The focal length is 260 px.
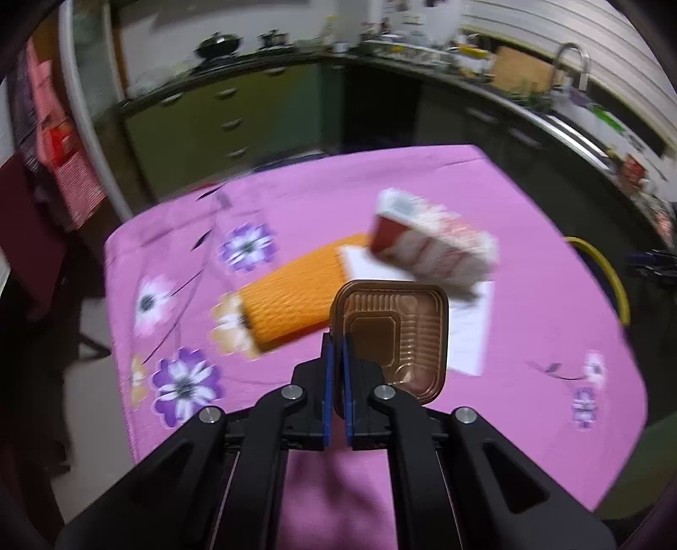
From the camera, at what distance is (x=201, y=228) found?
0.280 m

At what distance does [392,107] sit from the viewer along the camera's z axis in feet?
3.404

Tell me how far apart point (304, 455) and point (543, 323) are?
0.268m

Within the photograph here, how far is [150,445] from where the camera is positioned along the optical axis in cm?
14.2

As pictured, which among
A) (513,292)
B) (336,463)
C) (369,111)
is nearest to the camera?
(336,463)

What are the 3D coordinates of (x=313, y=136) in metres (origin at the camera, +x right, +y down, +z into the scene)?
(-0.163, -1.053, 1.726)

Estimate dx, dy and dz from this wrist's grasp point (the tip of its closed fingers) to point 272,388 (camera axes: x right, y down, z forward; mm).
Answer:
(-49, 51, 54)

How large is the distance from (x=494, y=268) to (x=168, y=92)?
1.680 m

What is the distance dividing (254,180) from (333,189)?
103mm

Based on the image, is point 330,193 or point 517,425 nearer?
point 517,425

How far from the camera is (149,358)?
0.624ft

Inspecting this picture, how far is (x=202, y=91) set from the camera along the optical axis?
1068 mm

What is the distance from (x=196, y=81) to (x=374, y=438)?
5.581ft

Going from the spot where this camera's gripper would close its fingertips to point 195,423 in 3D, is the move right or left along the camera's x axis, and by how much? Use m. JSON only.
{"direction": "left", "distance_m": 0.038}

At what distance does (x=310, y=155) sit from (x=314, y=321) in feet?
6.173

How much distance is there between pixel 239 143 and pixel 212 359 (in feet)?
5.509

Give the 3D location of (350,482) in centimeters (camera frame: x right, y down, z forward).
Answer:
(1.0, 14.4, 14.2)

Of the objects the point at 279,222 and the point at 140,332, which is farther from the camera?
the point at 279,222

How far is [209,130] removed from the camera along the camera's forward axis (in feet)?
4.221

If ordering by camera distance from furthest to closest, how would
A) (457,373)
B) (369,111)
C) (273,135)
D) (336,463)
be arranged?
(273,135)
(369,111)
(457,373)
(336,463)

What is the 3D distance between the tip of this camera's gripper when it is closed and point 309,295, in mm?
82

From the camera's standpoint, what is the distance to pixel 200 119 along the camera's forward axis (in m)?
1.198

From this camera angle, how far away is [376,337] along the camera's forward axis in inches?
5.45

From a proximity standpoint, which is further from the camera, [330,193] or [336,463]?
[330,193]

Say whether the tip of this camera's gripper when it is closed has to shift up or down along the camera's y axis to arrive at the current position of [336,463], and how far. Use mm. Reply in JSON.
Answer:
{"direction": "down", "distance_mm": 96}

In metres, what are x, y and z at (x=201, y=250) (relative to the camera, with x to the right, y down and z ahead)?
(-0.152, -0.031, 0.266)

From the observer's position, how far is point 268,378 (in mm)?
189
